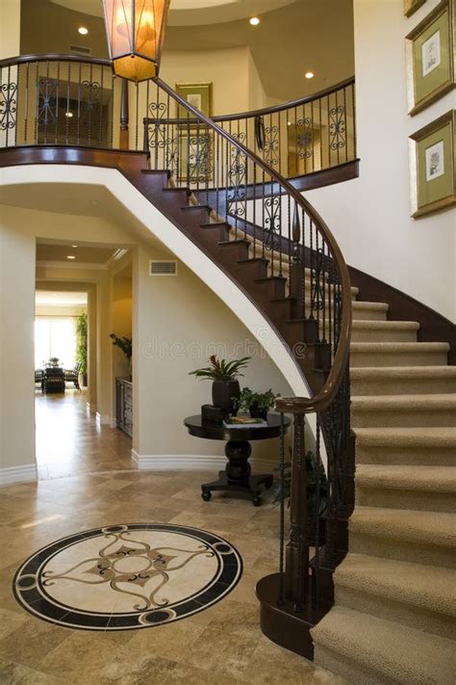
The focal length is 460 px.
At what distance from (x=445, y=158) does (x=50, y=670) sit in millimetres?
4318

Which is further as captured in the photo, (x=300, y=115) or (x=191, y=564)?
(x=300, y=115)

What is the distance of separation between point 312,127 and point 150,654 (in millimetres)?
5388

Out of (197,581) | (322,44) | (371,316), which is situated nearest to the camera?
(197,581)

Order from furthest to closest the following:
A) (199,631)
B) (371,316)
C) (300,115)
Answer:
(300,115), (371,316), (199,631)

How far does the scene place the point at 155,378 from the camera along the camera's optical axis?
5590mm

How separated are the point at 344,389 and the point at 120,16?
7.27 ft

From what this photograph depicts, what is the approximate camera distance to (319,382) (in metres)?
3.14

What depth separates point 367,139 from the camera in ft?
15.4

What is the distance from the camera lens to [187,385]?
222 inches

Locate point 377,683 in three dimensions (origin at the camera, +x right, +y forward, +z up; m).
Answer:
(0.62, 1.89, -1.41)

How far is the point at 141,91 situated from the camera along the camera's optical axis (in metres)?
7.22

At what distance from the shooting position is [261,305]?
375cm

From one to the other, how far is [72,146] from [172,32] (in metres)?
3.69

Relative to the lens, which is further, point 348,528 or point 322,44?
point 322,44

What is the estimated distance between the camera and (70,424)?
892 centimetres

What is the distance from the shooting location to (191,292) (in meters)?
5.67

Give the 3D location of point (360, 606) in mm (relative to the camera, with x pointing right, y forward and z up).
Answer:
(618, 2133, -1231)

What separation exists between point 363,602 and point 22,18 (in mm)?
8254

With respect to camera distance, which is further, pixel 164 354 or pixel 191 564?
pixel 164 354

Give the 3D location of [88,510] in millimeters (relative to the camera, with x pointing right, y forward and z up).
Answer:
(-1270, 4145, -1519)

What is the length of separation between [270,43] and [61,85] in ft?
12.0

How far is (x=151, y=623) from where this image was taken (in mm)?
2428
